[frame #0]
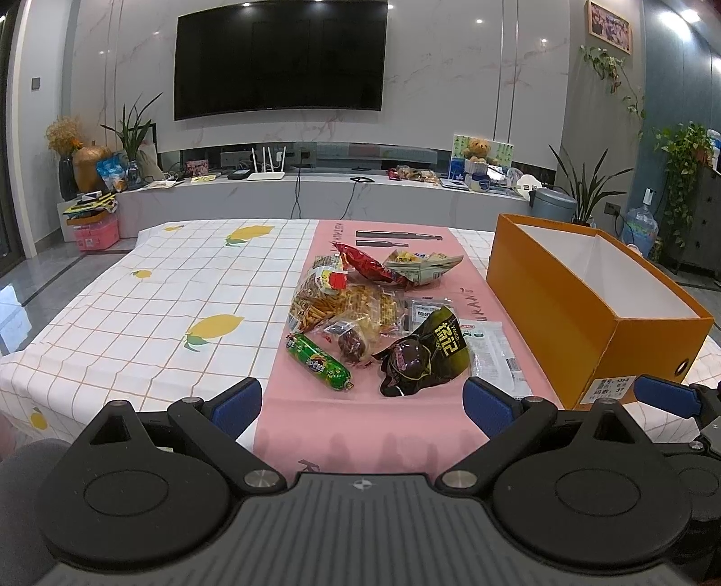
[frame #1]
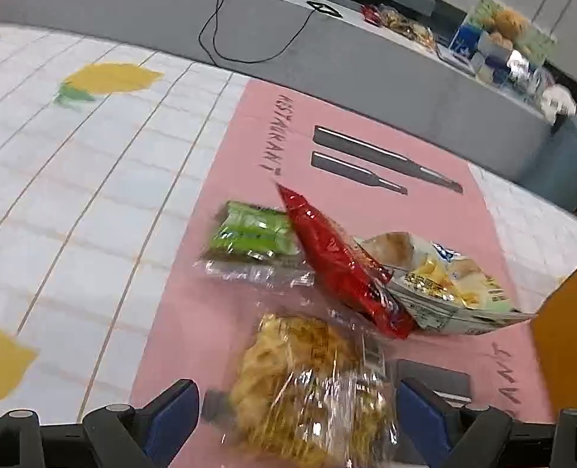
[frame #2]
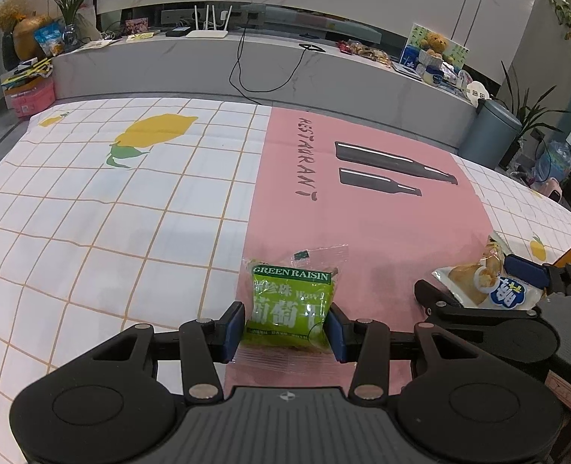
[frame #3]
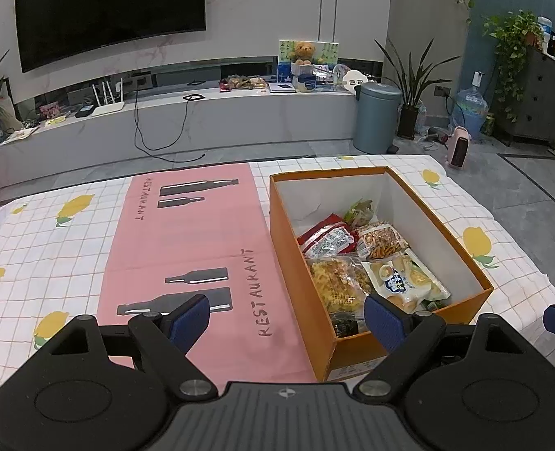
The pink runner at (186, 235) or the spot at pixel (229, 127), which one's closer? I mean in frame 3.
The pink runner at (186, 235).
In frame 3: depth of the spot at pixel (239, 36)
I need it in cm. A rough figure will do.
152 centimeters.
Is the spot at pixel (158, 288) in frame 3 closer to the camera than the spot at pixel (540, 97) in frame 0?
Yep.
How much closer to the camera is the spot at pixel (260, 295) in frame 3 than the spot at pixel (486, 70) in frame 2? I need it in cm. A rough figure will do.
77 centimeters.
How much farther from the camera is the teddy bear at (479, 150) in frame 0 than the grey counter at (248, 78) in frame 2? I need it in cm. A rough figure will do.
47 centimeters.
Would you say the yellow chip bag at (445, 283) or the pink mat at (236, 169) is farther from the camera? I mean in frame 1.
The pink mat.
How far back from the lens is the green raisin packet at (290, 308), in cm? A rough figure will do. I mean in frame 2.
14 centimeters.
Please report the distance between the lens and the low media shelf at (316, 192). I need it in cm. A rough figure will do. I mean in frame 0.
162 centimeters.
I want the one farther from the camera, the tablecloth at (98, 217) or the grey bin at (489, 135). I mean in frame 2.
The grey bin.
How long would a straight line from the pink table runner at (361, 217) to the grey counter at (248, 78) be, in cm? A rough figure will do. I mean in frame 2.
122 centimeters.
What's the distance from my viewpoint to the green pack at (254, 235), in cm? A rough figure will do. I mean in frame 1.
25 centimeters.
